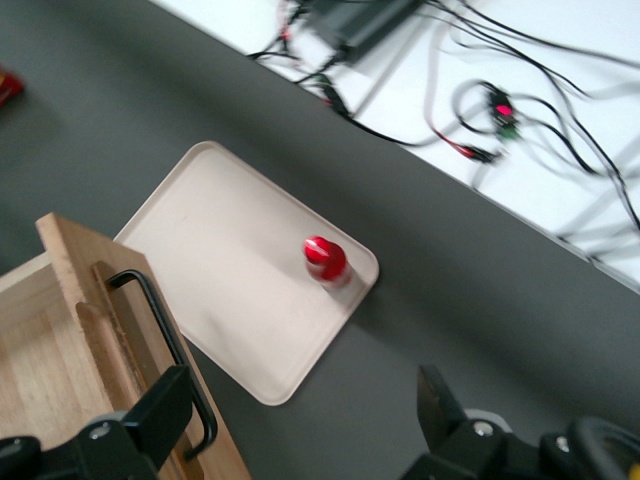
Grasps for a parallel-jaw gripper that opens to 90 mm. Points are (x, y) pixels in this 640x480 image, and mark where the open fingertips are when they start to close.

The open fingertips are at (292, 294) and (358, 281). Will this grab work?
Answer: No

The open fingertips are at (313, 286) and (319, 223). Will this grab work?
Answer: Yes

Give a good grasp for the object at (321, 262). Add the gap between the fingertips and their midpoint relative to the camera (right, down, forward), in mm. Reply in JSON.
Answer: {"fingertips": [[308, 282], [346, 239]], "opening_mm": 66, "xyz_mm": [3, 23, 437]}

